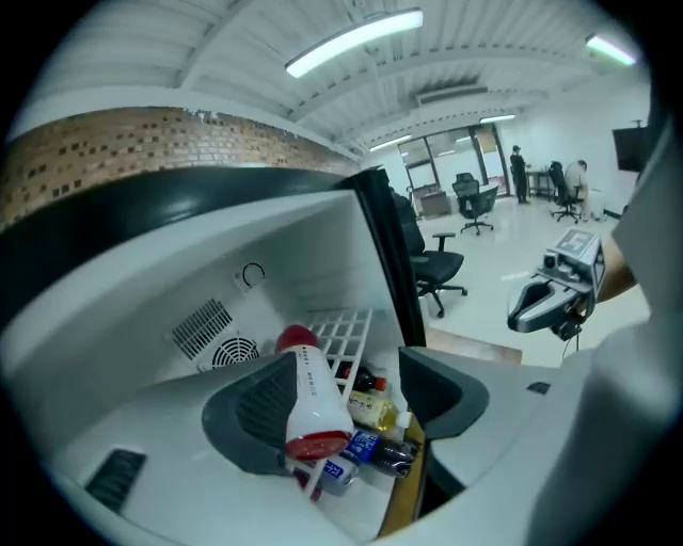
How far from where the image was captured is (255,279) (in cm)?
28.1

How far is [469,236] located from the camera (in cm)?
271.4

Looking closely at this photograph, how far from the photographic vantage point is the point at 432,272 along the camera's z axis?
50.10 inches

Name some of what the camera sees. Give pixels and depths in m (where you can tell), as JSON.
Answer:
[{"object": "wire shelf", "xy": [343, 331]}, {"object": "yellow-labelled bottle", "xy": [377, 406], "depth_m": 0.245}, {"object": "red cap", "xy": [297, 337]}, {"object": "blue-labelled dark bottle", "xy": [367, 445]}]

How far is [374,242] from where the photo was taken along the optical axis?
245mm

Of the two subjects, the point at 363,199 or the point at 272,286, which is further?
the point at 272,286

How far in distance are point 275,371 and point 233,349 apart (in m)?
0.23

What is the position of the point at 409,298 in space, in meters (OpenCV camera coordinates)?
(0.120, 0.050, 0.284)

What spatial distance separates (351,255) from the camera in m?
0.26

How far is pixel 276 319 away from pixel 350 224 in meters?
0.23

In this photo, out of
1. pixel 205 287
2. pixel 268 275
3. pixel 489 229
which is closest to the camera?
pixel 205 287

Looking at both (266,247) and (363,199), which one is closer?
(363,199)

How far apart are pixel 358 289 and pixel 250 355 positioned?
8.81 inches

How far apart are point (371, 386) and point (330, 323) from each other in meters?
0.17

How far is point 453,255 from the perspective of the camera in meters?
1.40

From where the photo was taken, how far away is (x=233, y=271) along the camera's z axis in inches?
9.74

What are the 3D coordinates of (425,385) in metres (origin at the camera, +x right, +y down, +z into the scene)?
(0.038, 0.053, 0.061)

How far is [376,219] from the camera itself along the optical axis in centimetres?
23.6
